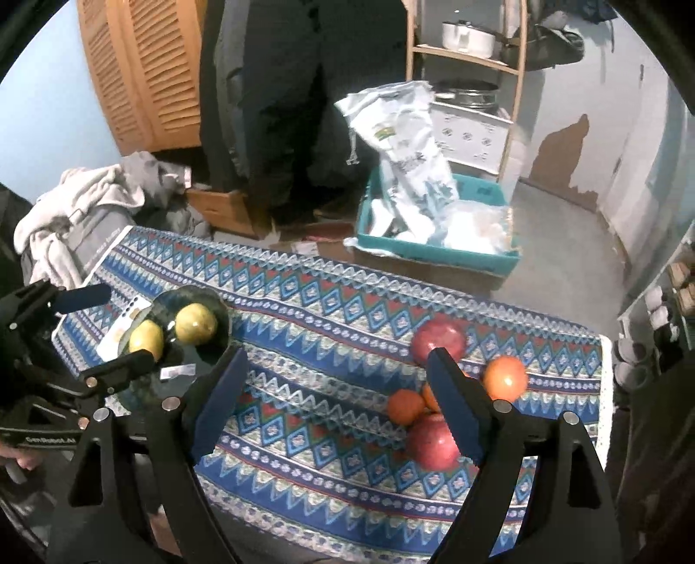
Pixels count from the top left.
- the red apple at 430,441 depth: 23 centimeters
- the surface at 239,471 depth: 25 centimeters
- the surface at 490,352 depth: 34 centimeters
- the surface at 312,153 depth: 62 centimeters
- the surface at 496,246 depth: 48 centimeters
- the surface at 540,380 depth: 30 centimeters
